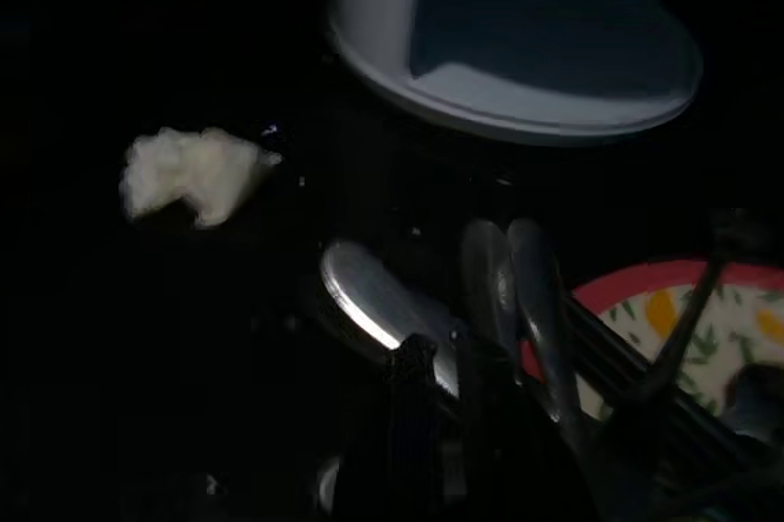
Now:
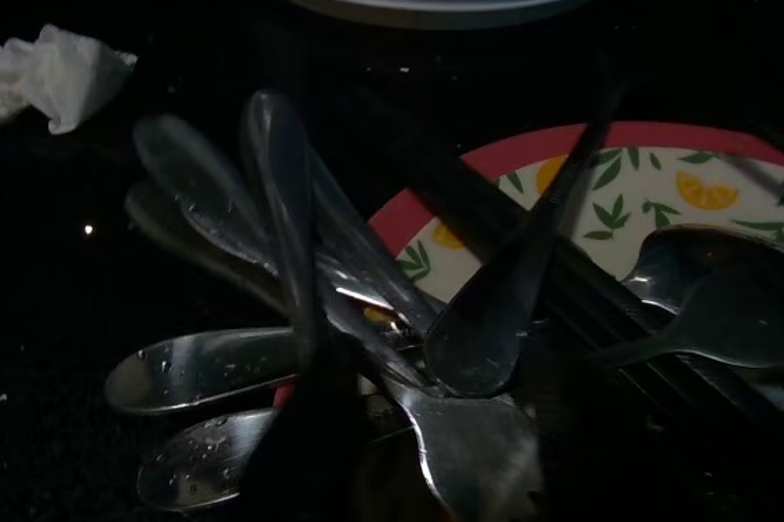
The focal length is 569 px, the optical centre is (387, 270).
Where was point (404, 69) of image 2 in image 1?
[502, 181]
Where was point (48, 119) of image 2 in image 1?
[197, 210]
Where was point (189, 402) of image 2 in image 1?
hidden
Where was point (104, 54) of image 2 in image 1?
[255, 156]
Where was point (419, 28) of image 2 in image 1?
[513, 142]
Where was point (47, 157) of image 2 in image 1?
[209, 249]
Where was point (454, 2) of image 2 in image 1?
[546, 124]
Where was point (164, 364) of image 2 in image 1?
hidden
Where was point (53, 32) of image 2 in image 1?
[215, 136]
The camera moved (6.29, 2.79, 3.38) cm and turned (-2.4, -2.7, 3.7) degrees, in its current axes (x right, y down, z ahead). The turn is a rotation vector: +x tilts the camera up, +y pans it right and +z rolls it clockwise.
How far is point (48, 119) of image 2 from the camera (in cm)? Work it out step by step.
Same point in image 1: (197, 210)
Lens distortion: small
Without the rotation = (197, 210) rotated by (2.4, 2.7, -3.7) degrees = (221, 198)
Shift in x = 221 - 48 = 173 px
Pixels from centre = 221 - 387 = -166 px
Depth = (focal length × move right - pixels from centre × move ahead) / shift = (569 × 6.29 - (-166) × 3.38) / 173 = (3579.01 - (-561.08)) / 173 = 4140.09 / 173 = 23.9 cm
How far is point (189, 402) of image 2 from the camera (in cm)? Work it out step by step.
Same point in image 1: hidden, so can't triangulate
Depth by eye ≈ 12.8 cm
